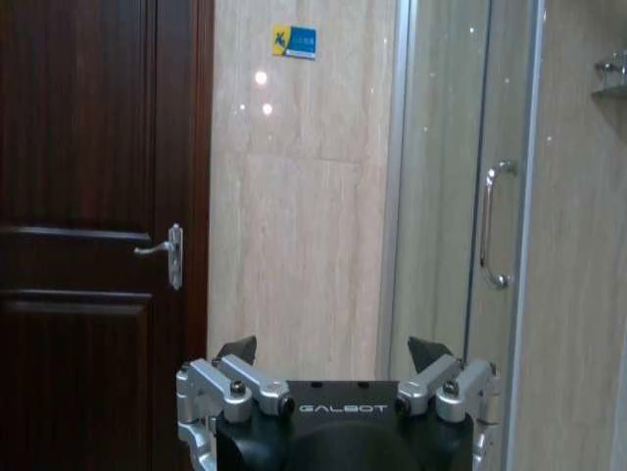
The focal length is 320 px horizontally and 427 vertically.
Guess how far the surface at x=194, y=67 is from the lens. 87.0 centimetres.
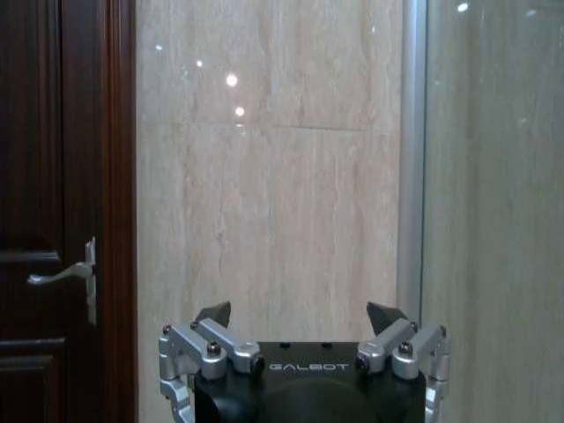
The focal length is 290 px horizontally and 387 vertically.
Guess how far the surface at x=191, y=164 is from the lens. 54.2 centimetres.
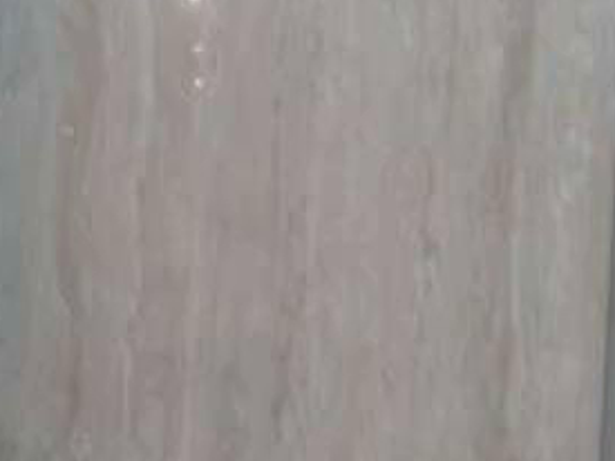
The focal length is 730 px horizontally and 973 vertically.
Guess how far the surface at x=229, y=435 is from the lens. 54.1 centimetres.
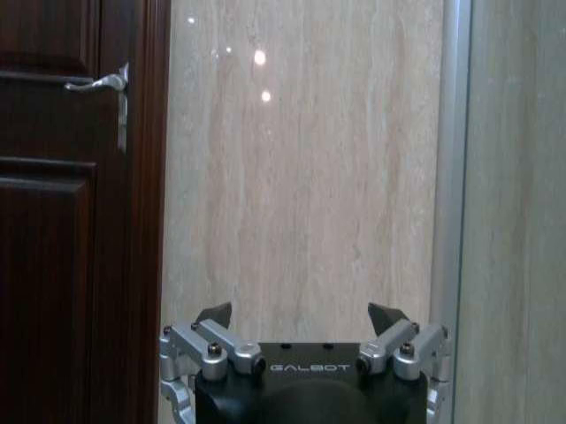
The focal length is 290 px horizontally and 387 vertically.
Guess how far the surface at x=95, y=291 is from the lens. 62.5 centimetres.
